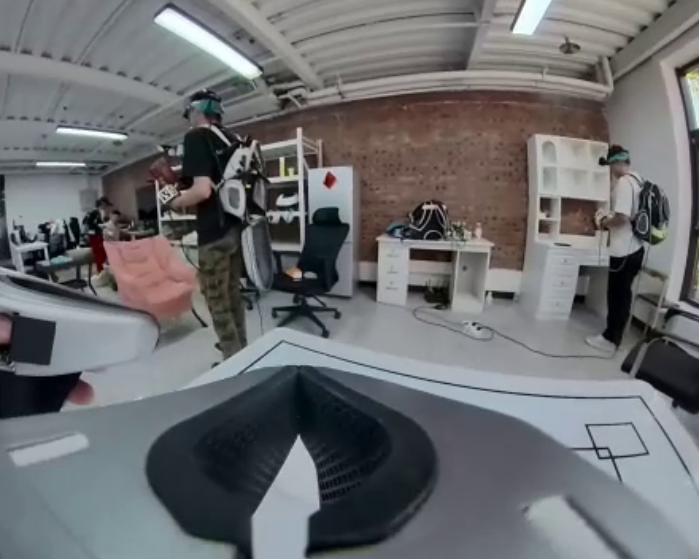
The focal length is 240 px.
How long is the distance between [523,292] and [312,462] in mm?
3128

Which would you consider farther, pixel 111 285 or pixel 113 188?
pixel 113 188

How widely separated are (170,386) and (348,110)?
3.54 m

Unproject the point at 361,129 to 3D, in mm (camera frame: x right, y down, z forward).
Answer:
(218, -1930, 2785)

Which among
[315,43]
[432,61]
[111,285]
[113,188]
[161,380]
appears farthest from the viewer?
[113,188]

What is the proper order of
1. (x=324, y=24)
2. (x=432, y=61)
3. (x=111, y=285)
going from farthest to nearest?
(x=111, y=285), (x=432, y=61), (x=324, y=24)

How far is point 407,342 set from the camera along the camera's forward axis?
2.03 meters

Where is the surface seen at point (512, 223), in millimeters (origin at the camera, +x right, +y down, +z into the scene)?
(1990, -618, 2679)

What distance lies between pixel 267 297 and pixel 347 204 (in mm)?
1438

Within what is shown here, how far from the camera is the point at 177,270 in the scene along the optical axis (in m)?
1.84

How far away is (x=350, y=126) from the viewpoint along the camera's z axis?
2.80m

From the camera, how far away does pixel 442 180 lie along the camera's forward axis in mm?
2749

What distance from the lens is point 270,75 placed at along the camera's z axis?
7.709 ft

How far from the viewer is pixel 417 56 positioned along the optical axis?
2.13 metres

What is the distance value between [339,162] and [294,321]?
213.4cm

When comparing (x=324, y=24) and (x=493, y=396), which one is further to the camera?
(x=324, y=24)

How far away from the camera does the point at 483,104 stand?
234.8 centimetres

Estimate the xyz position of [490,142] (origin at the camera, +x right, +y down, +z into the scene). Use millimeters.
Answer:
(1747, -1558, 2478)

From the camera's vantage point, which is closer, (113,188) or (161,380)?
(161,380)

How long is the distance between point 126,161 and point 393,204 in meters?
6.21

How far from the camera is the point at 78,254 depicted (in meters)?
1.69

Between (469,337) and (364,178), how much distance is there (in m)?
2.18

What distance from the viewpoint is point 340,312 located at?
8.359ft
